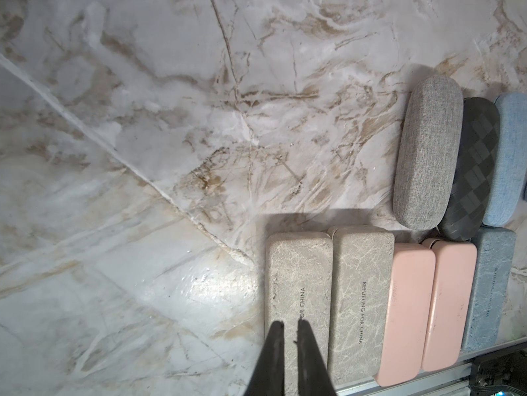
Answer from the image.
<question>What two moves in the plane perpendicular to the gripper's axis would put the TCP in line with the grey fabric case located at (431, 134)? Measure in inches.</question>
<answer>Move the gripper 5.7 in to the right and 1.8 in up.</answer>
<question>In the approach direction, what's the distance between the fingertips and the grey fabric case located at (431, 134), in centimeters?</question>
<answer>Approximately 17.5 cm.</answer>
